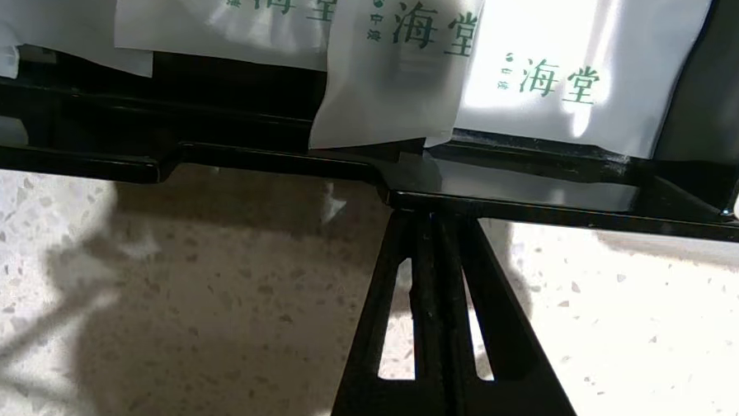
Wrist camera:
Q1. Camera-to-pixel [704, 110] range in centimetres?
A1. The depth is 13.9 centimetres.

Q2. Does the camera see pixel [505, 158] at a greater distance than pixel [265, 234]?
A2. No

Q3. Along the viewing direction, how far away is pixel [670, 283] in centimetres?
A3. Pixel [670, 283] sits about 18.2 centimetres away.

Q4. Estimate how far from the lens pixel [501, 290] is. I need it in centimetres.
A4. 10.5 centimetres from the camera.

